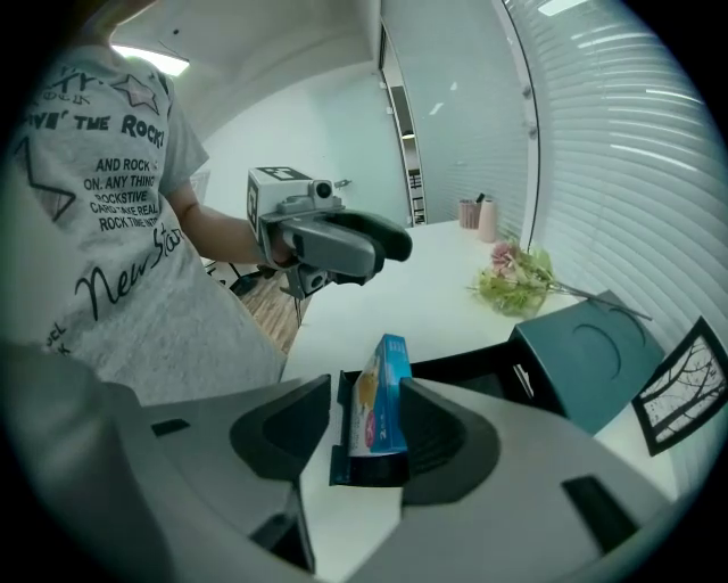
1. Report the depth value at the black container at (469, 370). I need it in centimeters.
The black container at (469, 370) sits about 20 cm away.
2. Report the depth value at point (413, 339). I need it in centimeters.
Point (413, 339) sits about 28 cm away.
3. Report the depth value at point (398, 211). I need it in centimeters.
Point (398, 211) sits about 209 cm away.
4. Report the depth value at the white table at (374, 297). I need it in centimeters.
The white table at (374, 297) sits about 39 cm away.
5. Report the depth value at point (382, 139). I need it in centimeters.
Point (382, 139) sits about 161 cm away.
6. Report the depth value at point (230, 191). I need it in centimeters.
Point (230, 191) sits about 188 cm away.
